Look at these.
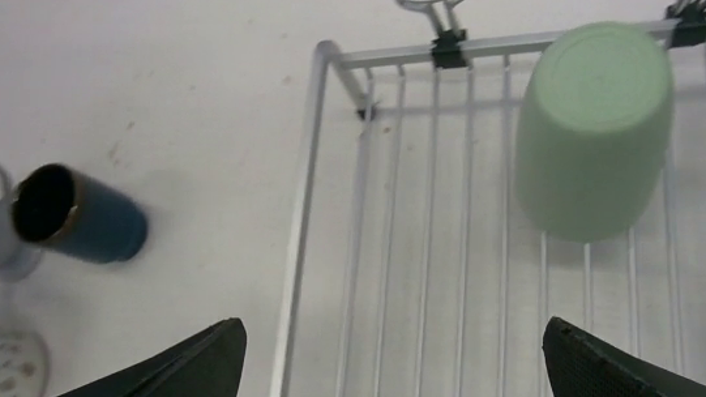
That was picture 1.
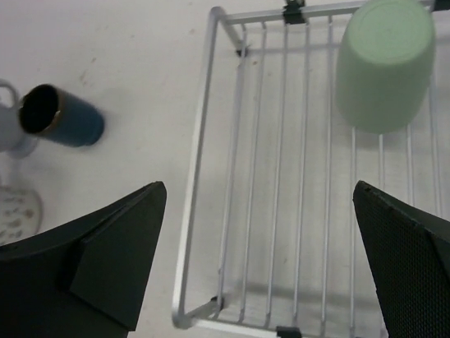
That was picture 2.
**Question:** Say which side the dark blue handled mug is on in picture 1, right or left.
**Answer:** left

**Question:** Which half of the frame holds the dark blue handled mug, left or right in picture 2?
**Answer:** left

